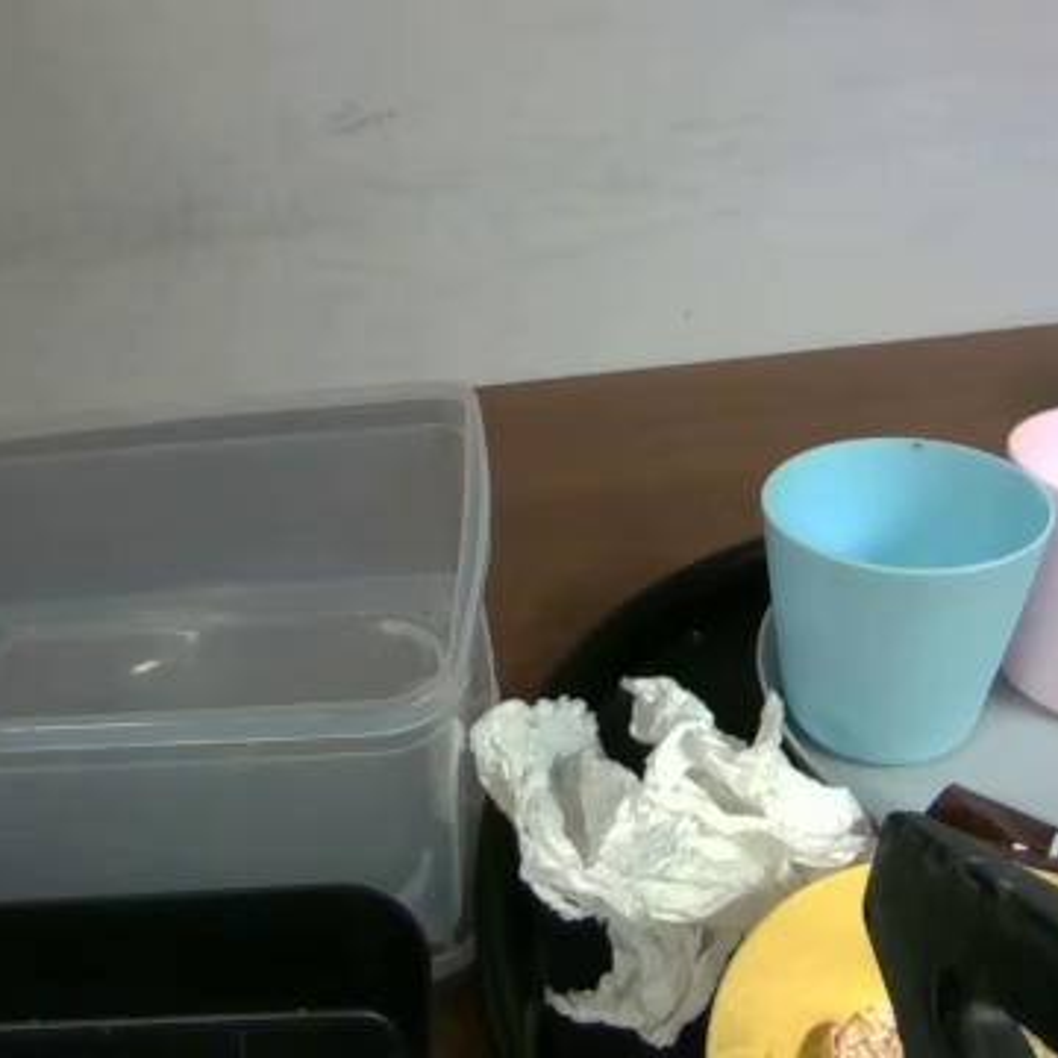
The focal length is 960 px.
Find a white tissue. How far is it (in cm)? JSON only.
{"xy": [668, 853], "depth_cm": 24.0}
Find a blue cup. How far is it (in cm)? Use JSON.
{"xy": [903, 518], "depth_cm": 30.3}
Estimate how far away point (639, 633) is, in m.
0.368
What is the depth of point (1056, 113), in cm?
53.5
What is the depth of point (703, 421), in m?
0.544
